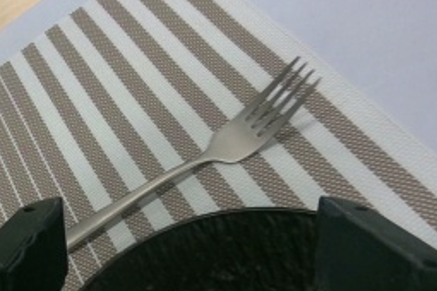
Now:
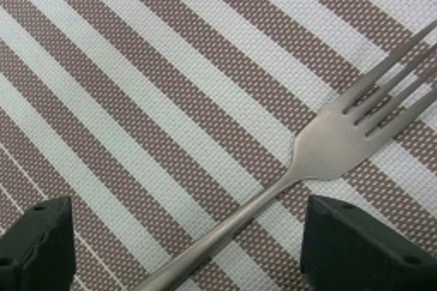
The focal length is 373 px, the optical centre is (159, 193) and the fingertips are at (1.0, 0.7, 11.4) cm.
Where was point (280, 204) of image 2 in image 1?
[194, 177]
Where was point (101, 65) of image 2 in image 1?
[102, 82]
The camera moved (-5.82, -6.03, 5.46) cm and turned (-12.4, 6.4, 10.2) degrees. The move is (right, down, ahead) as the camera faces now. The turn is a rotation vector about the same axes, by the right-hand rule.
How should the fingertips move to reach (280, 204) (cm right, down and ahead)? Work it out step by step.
In image 1: (194, 177)
Lens distortion: small
Corrected for the turn = (194, 177) rotated by (12.4, -6.4, -10.2) degrees = (142, 92)
Parallax in x = 142 - 280 = -138 px
Pixels from centre = 142 - 159 = -17 px
Depth = (focal length * move right - pixels from centre * move ahead) / parallax = (373 * (-5.82) - (-17) * 5.46) / (-138) = (-2170.86 - (-92.82)) / (-138) = -2078.04 / (-138) = 15.1 cm
Right of the camera = (x - centre x) * depth / focal length = (280 - 159) * 15.1 / 373 = 4.9 cm
Down from the camera = (y - centre y) * depth / focal length = (204 - 193) * 15.1 / 373 = 0.4 cm
Offset = (right, down, depth) - fingertips = (4.9, 0.4, 15.1) - (1.0, 0.7, 11.4) = (3.9, -0.3, 3.7) cm
Would the fingertips close on that exact spot? no
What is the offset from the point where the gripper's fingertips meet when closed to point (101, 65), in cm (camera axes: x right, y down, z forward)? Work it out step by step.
In image 1: (102, 82)
Lens distortion: small
Corrected for the turn = (102, 82) rotated by (12.4, -6.4, -10.2) degrees = (22, 0)
Parallax in x = 22 - 101 = -79 px
Pixels from centre = 22 - 159 = -137 px
Depth = (focal length * move right - pixels from centre * move ahead) / parallax = (373 * (-5.82) - (-137) * 5.46) / (-79) = (-2170.86 - (-748.02)) / (-79) = -1422.84 / (-79) = 18.0 cm
Right of the camera = (x - centre x) * depth / focal length = (101 - 159) * 18.0 / 373 = -2.8 cm
Down from the camera = (y - centre y) * depth / focal length = (65 - 193) * 18.0 / 373 = -6.2 cm
Offset = (right, down, depth) - fingertips = (-2.8, -6.2, 18.0) - (1.0, 0.7, 11.4) = (-3.8, -6.9, 6.6) cm
Would the fingertips close on that exact spot? no
